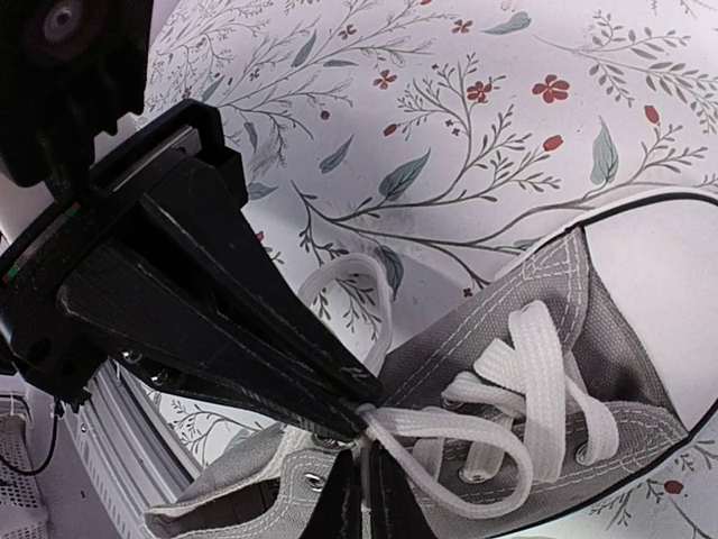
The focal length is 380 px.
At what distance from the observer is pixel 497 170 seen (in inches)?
6.12

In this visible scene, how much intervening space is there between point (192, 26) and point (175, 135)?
40.1 centimetres

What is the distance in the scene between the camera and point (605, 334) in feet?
0.284

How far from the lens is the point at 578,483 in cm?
8.5

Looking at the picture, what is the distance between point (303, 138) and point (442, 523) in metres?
0.208

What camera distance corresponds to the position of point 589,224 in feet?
0.333

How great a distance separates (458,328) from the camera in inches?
4.39

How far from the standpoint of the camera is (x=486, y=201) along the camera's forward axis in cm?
15.6

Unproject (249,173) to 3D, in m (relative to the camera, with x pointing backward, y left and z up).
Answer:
(-0.241, 0.074, 0.062)

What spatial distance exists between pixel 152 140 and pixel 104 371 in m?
0.315

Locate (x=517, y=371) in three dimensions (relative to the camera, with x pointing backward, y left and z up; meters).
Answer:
(-0.086, -0.038, -0.025)

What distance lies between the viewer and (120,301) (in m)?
0.075

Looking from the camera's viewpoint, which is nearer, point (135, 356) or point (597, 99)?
point (135, 356)

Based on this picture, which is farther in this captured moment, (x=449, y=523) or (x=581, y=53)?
(x=581, y=53)

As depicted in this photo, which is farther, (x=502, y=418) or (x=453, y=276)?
(x=453, y=276)

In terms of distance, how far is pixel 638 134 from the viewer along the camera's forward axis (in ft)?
0.407

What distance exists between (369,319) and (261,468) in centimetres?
8.1

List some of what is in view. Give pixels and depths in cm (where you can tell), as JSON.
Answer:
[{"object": "sneaker", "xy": [561, 297], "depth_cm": 9.3}, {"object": "large black wedge", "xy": [201, 293]}]
